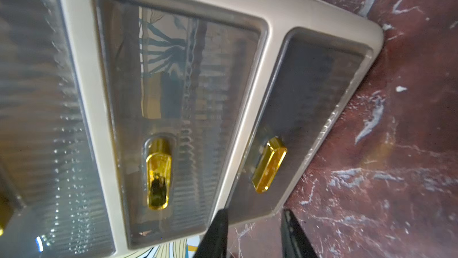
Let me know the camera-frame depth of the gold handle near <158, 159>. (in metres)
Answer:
0.108 m
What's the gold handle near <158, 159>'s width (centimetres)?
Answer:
1.3 cm
